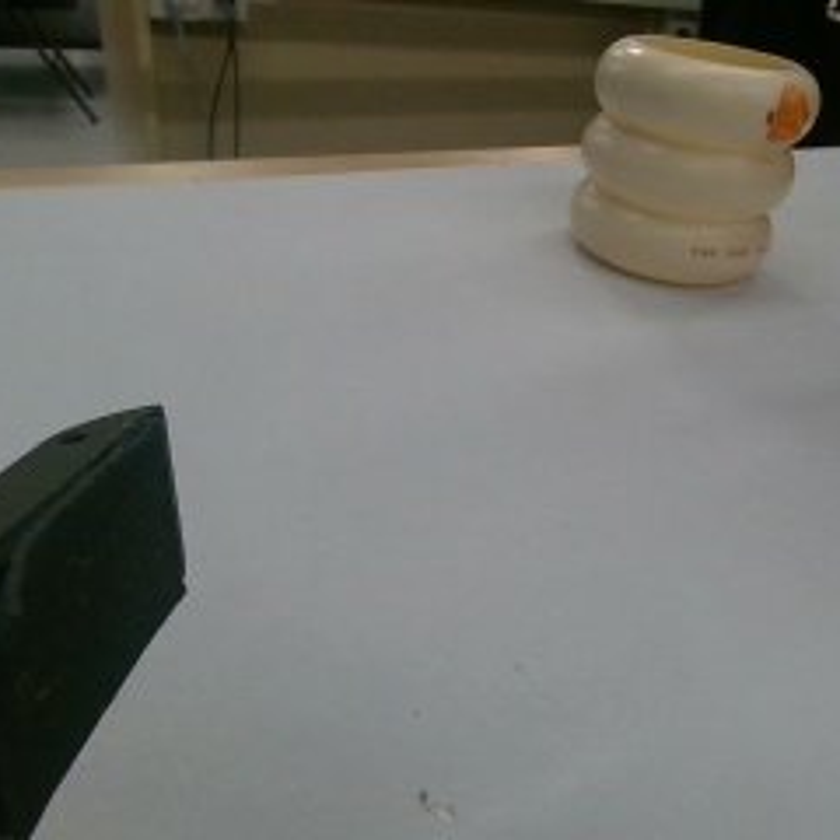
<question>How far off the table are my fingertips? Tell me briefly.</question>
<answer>The drop is 7.4 centimeters.</answer>
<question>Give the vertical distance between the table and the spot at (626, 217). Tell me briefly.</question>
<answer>Its height is 2.8 centimeters.</answer>
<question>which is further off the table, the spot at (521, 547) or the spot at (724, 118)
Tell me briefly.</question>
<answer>It's the spot at (724, 118).</answer>
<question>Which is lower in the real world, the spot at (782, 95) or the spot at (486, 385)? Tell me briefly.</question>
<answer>The spot at (486, 385) is lower.</answer>
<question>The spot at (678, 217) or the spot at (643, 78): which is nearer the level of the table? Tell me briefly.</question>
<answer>It's the spot at (678, 217).</answer>
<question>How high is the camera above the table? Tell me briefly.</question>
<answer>The camera is at 14.2 centimeters.</answer>
